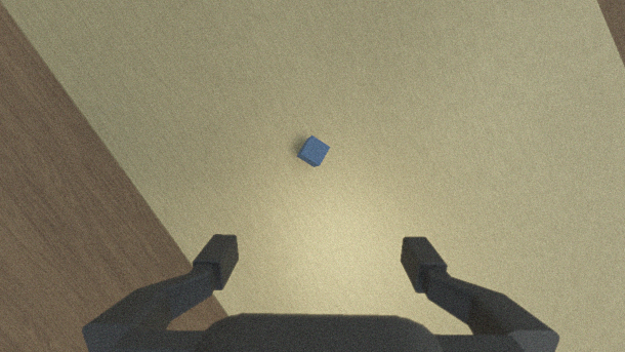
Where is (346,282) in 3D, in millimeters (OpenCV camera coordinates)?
(51, 157, 365)

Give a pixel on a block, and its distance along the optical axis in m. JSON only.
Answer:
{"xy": [314, 151], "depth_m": 0.329}

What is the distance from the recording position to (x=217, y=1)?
0.33 m

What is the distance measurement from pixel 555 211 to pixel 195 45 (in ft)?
2.27

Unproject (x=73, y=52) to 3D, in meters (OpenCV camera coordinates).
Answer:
(-0.271, -0.139, 0.290)

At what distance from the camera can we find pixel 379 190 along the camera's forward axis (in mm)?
385

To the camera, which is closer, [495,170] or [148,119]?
[148,119]

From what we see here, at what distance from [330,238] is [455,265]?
230mm

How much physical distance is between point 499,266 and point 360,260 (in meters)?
0.28

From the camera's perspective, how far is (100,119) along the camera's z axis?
0.967ft

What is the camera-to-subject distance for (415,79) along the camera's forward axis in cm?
40.9

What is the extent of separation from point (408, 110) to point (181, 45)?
33.7cm

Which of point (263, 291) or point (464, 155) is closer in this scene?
point (263, 291)

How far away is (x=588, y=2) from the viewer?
0.53 metres

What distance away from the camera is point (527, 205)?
1.522ft

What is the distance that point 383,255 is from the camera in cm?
38.3

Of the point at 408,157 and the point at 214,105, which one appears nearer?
the point at 214,105

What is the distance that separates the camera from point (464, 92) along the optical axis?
0.43 m
